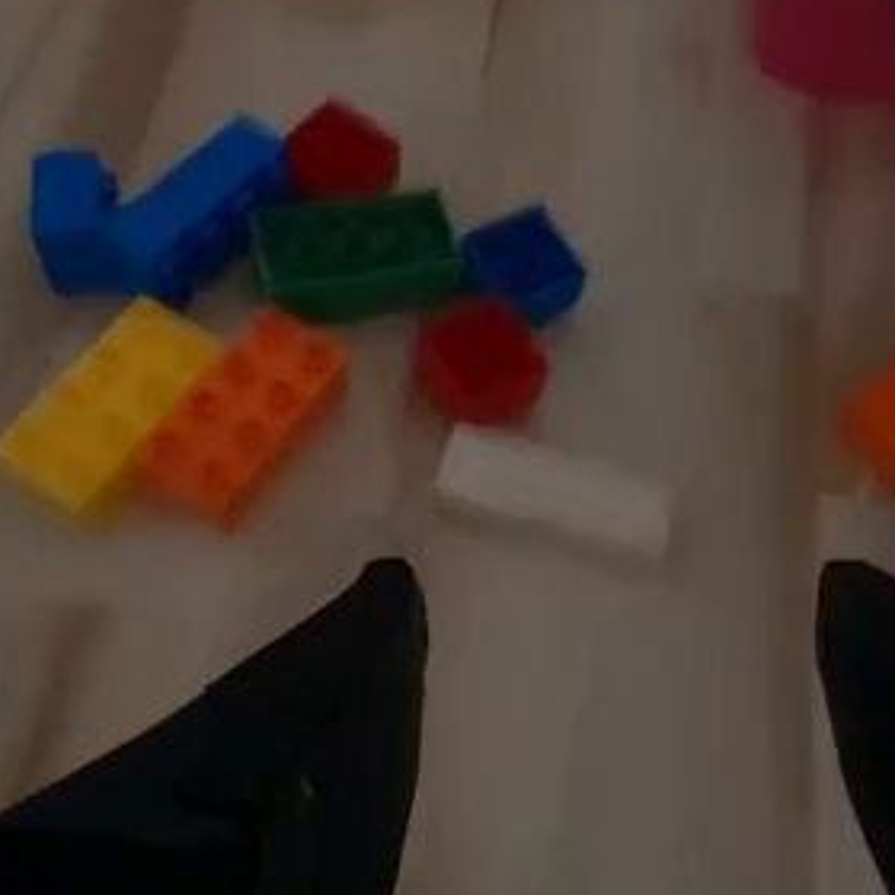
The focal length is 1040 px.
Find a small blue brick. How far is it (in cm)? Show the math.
Location: (525, 270)
Opposite edges: (493, 224), (555, 317)
Size in pixels = sqrt((555 - 493)**2 + (317 - 224)**2) = 112 px
True size ~ 3.7 cm
Distance = focal length * true size / size in pixels = 1040 * 3.7 / 112 = 34.4 cm
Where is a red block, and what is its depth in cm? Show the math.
Location: (484, 365)
Opposite edges: (447, 309), (509, 421)
Size in pixels = sqrt((509 - 447)**2 + (421 - 309)**2) = 128 px
True size ~ 4.0 cm
Distance = focal length * true size / size in pixels = 1040 * 4.0 / 128 = 32.5 cm
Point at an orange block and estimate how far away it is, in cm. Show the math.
Location: (250, 410)
Opposite edges: (170, 504), (314, 333)
Size in pixels = sqrt((314 - 170)**2 + (504 - 333)**2) = 224 px
True size ~ 6.7 cm
Distance = focal length * true size / size in pixels = 1040 * 6.7 / 224 = 31.1 cm
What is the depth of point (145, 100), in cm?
37.6
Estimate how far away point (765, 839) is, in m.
0.295
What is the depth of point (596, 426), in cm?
34.6
